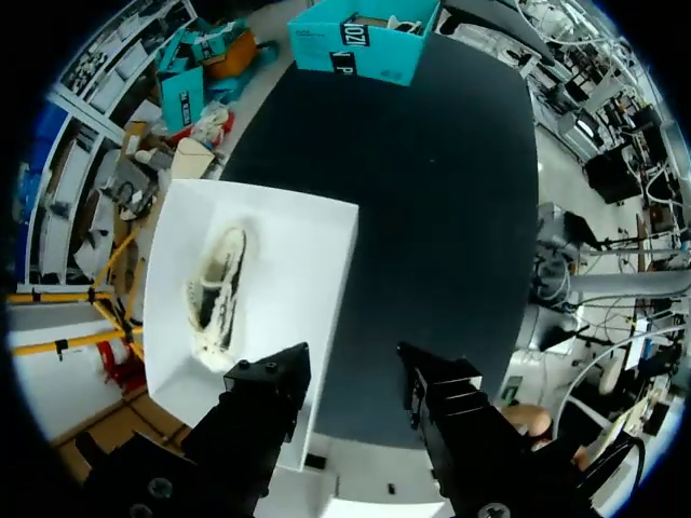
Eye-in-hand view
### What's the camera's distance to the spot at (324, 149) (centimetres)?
approximately 39.2 centimetres

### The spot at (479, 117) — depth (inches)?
approximately 16.3 inches

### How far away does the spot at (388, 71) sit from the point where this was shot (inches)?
approximately 14.3 inches

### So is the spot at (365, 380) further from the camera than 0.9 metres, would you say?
no

